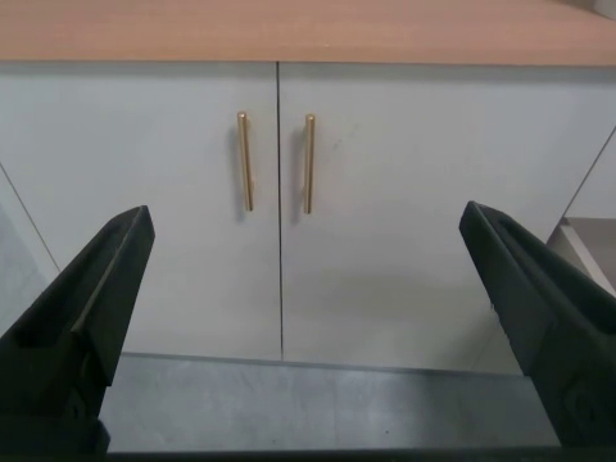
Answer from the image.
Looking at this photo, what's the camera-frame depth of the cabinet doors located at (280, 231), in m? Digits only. 0.635
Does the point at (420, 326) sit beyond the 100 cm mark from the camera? no
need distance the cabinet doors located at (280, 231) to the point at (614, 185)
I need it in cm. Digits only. 45.1
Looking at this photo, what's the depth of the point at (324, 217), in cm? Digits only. 61.3
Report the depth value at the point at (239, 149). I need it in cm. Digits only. 49.4
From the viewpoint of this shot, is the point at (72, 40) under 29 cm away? no
